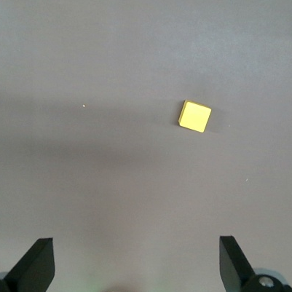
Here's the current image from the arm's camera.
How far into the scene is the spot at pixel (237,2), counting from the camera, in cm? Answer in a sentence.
From where the picture was taken, the spot at pixel (237,2) is about 53.0 centimetres away.
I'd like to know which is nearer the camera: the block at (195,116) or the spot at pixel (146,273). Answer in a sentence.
Comparing the block at (195,116) and the spot at pixel (146,273), the smaller distance from the camera belongs to the block at (195,116).
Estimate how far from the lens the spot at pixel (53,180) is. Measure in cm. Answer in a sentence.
From where the picture was taken, the spot at pixel (53,180) is about 65.1 centimetres away.
